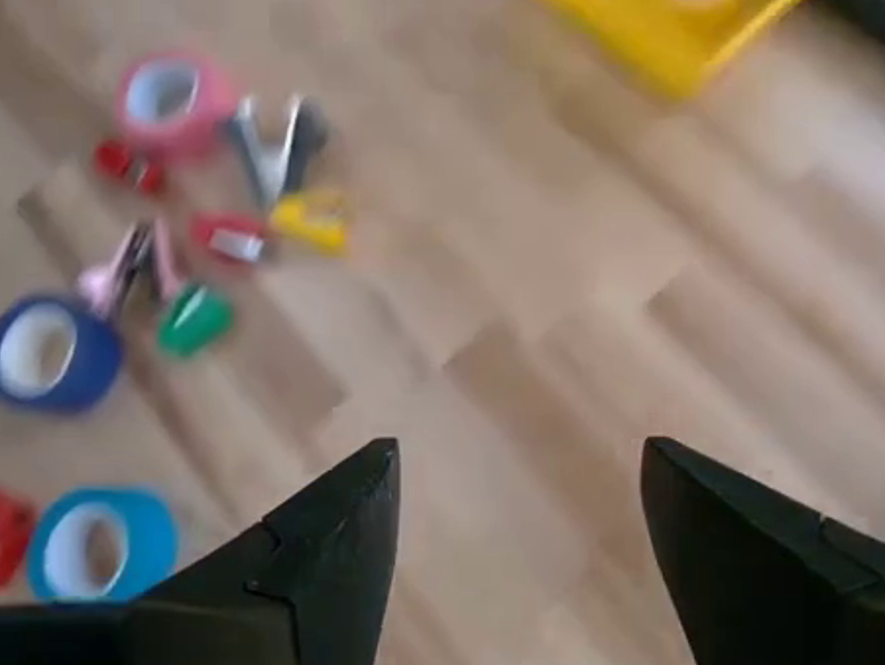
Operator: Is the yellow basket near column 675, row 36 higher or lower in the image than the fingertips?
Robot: higher
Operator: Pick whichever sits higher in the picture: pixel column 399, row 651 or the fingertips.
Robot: the fingertips
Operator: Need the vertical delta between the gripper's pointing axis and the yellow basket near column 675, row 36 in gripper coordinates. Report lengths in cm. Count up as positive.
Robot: 8.9
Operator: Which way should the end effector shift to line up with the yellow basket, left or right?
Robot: right
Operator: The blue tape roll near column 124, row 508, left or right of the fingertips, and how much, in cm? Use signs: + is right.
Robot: -17.6
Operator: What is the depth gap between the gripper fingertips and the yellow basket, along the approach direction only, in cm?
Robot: 21.7
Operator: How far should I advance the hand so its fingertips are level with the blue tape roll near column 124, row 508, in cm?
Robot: 16.0
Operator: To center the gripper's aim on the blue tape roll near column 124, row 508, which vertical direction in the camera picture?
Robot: down
